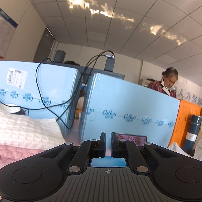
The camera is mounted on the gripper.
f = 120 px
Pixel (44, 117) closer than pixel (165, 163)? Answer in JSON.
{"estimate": false}
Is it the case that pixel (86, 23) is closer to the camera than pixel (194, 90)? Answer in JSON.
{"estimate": true}
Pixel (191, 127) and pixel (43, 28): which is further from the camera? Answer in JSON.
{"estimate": "pixel (43, 28)"}
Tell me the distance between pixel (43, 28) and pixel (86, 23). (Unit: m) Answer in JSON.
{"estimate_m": 1.3}
